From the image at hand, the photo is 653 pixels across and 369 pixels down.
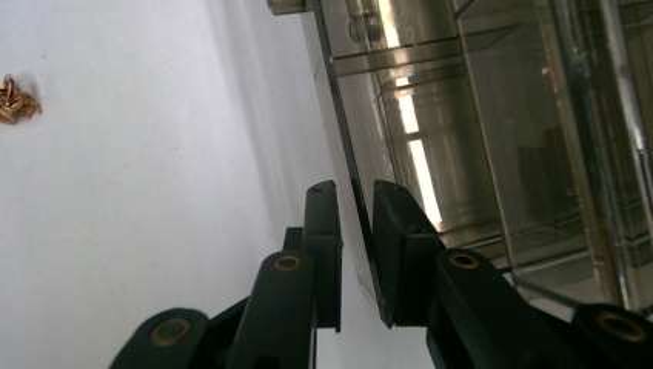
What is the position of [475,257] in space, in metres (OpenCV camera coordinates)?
(0.031, 0.015, 0.070)

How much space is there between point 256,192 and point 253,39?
0.071 m

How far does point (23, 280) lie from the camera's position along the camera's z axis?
0.144 meters

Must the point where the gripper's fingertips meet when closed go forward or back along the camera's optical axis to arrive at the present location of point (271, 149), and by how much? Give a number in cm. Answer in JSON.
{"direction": "forward", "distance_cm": 4.2}

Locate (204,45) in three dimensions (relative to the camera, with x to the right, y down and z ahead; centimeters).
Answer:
(-5.5, -6.3, 15.2)

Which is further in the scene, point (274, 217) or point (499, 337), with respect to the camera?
point (274, 217)

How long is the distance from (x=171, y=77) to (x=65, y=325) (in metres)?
0.119

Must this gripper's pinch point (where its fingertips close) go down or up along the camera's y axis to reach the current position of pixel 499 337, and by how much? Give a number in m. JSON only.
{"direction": "down", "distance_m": 0.016}

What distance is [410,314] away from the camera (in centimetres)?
7.8

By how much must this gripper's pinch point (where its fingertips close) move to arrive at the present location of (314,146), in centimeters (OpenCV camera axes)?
(-1.4, -2.4, 4.4)

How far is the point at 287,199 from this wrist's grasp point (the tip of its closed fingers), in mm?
50

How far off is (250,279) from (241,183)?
0.044m

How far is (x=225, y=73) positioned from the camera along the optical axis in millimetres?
152

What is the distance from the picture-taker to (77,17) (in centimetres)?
14.6

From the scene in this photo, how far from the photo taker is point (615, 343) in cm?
5.1

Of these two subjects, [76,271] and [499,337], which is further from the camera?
[76,271]

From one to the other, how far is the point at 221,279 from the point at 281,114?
3.16 inches

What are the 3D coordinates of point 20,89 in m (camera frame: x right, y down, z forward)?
(-0.131, -0.041, 0.143)

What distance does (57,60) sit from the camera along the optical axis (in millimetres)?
145

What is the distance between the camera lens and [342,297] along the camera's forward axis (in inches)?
6.21

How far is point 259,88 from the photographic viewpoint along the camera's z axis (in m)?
0.154

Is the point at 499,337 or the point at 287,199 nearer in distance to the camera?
the point at 499,337

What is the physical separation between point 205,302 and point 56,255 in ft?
0.221

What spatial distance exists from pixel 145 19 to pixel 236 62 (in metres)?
0.044

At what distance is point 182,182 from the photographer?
150 millimetres
